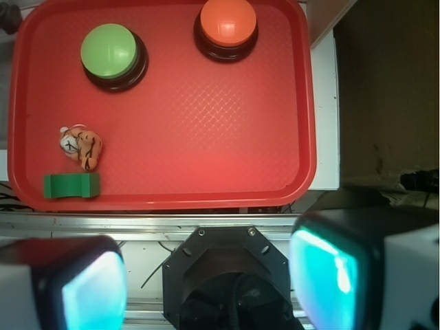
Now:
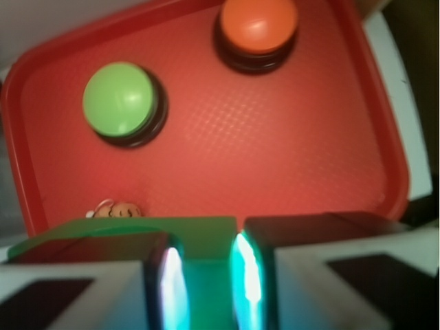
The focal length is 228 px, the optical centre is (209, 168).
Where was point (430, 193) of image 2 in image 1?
[336, 188]
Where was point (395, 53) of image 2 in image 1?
[334, 74]
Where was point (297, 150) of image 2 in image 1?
[235, 126]
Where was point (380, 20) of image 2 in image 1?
[332, 45]
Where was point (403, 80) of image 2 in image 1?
[335, 97]
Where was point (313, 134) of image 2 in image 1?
[250, 117]
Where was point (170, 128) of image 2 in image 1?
[144, 85]
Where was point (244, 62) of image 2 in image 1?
[211, 50]
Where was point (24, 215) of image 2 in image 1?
[9, 124]
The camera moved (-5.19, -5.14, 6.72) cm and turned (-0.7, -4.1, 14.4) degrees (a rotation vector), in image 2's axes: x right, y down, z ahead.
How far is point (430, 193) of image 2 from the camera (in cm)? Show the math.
Match in image 1: (336, 188)
Lens distortion: too large to triangulate
Depth ≈ 23.3 cm
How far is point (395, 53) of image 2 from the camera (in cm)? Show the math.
Match in image 1: (334, 74)
Lens distortion: too large to triangulate
Depth ≈ 24.1 cm
